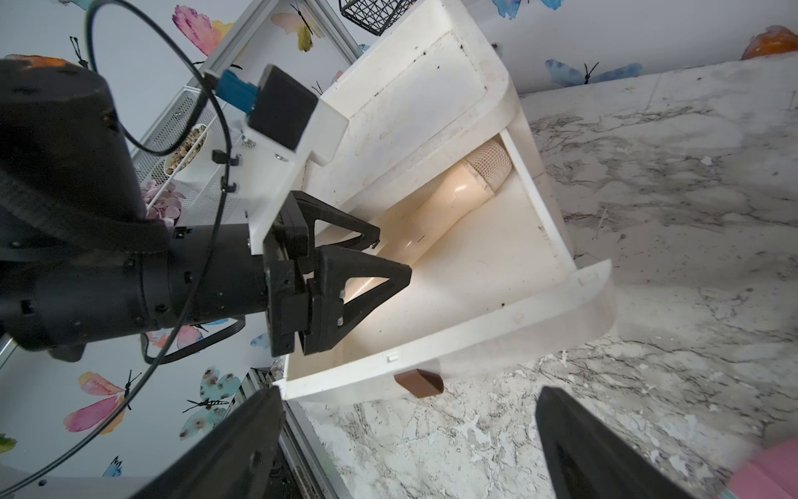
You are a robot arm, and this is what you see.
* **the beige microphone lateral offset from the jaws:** right: 6.4 centimeters
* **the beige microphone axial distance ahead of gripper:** 17.8 centimeters
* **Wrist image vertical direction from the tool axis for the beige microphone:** up
